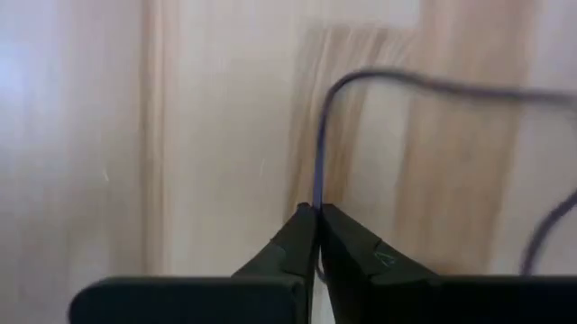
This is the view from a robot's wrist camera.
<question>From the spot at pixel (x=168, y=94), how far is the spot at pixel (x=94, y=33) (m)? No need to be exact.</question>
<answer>0.03m</answer>
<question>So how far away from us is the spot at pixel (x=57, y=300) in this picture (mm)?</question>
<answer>119mm</answer>
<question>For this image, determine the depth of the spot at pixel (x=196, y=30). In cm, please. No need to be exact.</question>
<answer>11cm</answer>
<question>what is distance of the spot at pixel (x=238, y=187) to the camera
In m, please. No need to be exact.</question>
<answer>0.11m</answer>
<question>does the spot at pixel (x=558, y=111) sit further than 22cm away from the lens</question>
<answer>no</answer>
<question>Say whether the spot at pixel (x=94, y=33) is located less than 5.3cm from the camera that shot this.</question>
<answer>no</answer>
